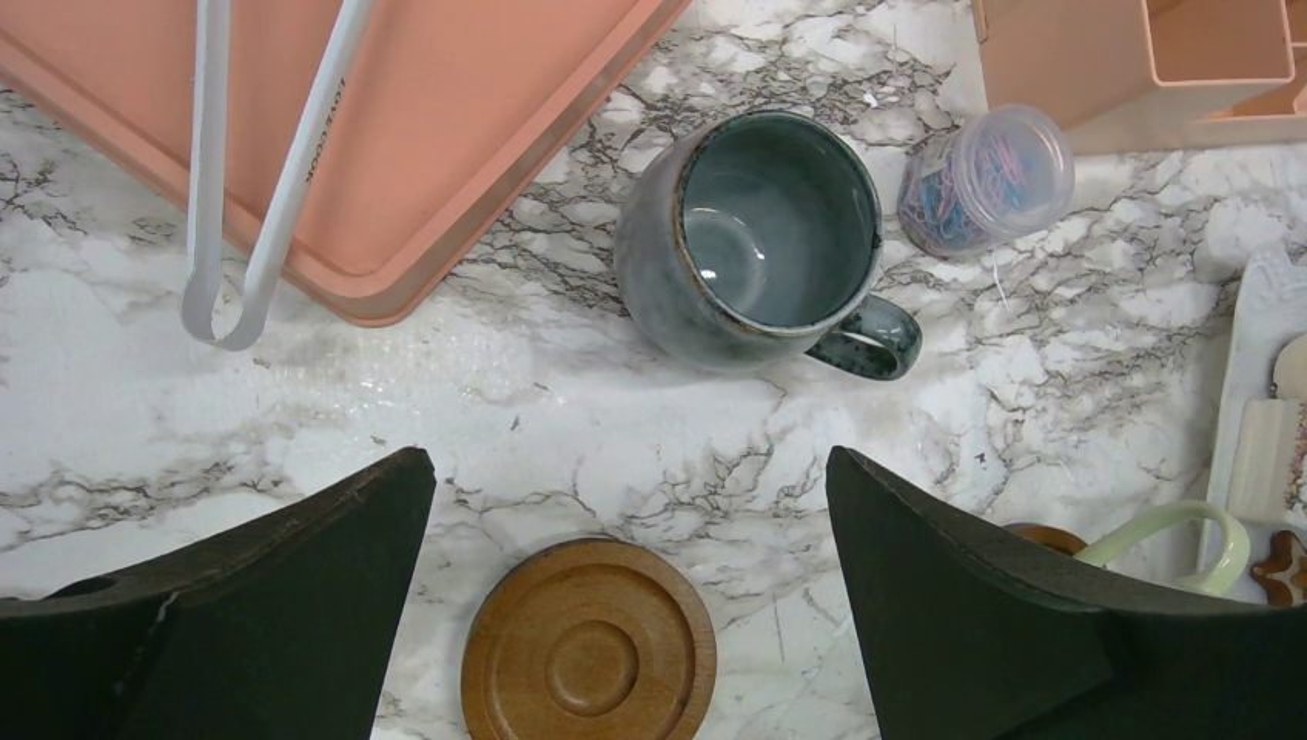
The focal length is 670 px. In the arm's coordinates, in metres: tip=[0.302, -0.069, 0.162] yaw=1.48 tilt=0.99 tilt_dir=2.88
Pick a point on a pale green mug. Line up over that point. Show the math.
Pale green mug: at (1164, 520)
Where the gripper would land: (553, 452)
Error right in the picture ≈ 0.305 m
Error up in the picture ≈ -0.035 m
Picture right, in the arm's axes = (cos(yaw), sin(yaw)) = (cos(1.48), sin(1.48)) = (0.091, 0.996)
Picture up, in the arm's axes = (-sin(yaw), cos(yaw)) = (-0.996, 0.091)
Move = error right × picture right + error up × picture up = 0.305 × (0.091, 0.996) + (-0.035) × (-0.996, 0.091) = (0.063, 0.301) m
Goal = tip + move = (0.302, -0.069) + (0.063, 0.301) = (0.365, 0.232) m
Distance to move = √(0.063² + 0.301²) = 0.308 m
Lined up to begin with (within 0.02 m)? 0.308 ≥ 0.02, so no
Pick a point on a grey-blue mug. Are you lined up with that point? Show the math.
Grey-blue mug: at (746, 250)
Where the gripper would land: (553, 452)
Error right in the picture ≈ 0.086 m
Error up in the picture ≈ 0.093 m
Picture right, in the arm's axes = (cos(yaw), sin(yaw)) = (cos(1.48), sin(1.48)) = (0.091, 0.996)
Picture up, in the arm's axes = (-sin(yaw), cos(yaw)) = (-0.996, 0.091)
Move = error right × picture right + error up × picture up = 0.086 × (0.091, 0.996) + 0.093 × (-0.996, 0.091) = (-0.085, 0.094) m
Goal = tip + move = (0.302, -0.069) + (-0.085, 0.094) = (0.217, 0.025) m
Distance to move = √((-0.085)² + 0.094²) = 0.127 m
Lined up (within 0.02 m)? 0.127 ≥ 0.02, so no
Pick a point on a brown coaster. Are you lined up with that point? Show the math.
Brown coaster: at (592, 640)
Where the gripper would land: (553, 452)
Error right in the picture ≈ 0.017 m
Error up in the picture ≈ -0.081 m
Picture right, in the arm's axes = (cos(yaw), sin(yaw)) = (cos(1.48), sin(1.48)) = (0.091, 0.996)
Picture up, in the arm's axes = (-sin(yaw), cos(yaw)) = (-0.996, 0.091)
Move = error right × picture right + error up × picture up = 0.017 × (0.091, 0.996) + (-0.081) × (-0.996, 0.091) = (0.082, 0.010) m
Goal = tip + move = (0.302, -0.069) + (0.082, 0.010) = (0.384, -0.059) m
Distance to move = √(0.082² + 0.010²) = 0.083 m
Lined up (within 0.02 m)? 0.083 ≥ 0.02, so no
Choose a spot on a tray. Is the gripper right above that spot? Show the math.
Tray: at (483, 76)
Where the gripper would land: (553, 452)
Error right in the picture ≈ -0.035 m
Error up in the picture ≈ 0.153 m
Picture right, in the arm's axes = (cos(yaw), sin(yaw)) = (cos(1.48), sin(1.48)) = (0.091, 0.996)
Picture up, in the arm's axes = (-sin(yaw), cos(yaw)) = (-0.996, 0.091)
Move = error right × picture right + error up × picture up = -0.035 × (0.091, 0.996) + 0.153 × (-0.996, 0.091) = (-0.156, -0.021) m
Goal = tip + move = (0.302, -0.069) + (-0.156, -0.021) = (0.146, -0.090) m
Distance to move = √((-0.156)² + (-0.021)²) = 0.157 m
Lined up (within 0.02 m)? 0.157 ≥ 0.02, so no
